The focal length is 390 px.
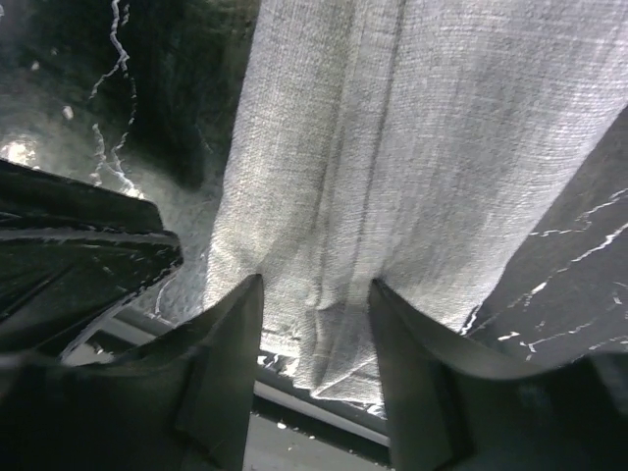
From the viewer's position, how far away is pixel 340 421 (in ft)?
0.758

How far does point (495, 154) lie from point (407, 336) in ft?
0.183

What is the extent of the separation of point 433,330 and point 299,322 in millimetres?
75

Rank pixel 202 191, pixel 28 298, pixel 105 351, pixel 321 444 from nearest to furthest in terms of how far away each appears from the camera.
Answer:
pixel 28 298 < pixel 202 191 < pixel 105 351 < pixel 321 444

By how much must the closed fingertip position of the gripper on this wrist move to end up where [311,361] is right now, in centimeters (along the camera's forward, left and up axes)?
(1.0, 0.1, -3.1)

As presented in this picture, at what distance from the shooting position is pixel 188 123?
0.126m

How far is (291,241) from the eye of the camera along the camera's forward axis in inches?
5.47

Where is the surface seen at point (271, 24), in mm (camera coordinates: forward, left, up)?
(100, 12, 57)

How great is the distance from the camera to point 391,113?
10.6 centimetres

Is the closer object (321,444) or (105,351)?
(105,351)

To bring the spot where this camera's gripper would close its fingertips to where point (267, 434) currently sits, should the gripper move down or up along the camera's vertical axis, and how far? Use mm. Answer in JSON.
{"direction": "down", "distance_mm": 101}

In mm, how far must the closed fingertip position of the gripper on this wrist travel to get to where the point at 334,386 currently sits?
44

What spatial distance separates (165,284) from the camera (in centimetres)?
17.0

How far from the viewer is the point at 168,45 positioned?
11.2cm

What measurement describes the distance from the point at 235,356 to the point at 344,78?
0.081 m

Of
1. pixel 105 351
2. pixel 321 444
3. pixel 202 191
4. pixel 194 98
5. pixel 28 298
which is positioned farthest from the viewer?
pixel 321 444

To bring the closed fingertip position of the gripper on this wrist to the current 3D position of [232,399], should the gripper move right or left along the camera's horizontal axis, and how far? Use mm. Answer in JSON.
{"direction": "left", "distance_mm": 20}

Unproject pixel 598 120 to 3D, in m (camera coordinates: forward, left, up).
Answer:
(0.096, -0.071, 0.030)

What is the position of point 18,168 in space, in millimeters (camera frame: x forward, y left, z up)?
(96, 76, 18)

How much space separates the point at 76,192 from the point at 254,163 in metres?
0.051

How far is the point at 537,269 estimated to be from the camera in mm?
147

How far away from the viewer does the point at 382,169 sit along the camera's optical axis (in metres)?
0.115

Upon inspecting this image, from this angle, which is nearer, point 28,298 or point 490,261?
point 28,298

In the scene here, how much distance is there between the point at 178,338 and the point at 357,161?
0.226 ft

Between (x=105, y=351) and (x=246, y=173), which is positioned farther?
(x=105, y=351)

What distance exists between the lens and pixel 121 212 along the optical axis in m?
0.117

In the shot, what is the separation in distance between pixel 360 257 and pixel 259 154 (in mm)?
48
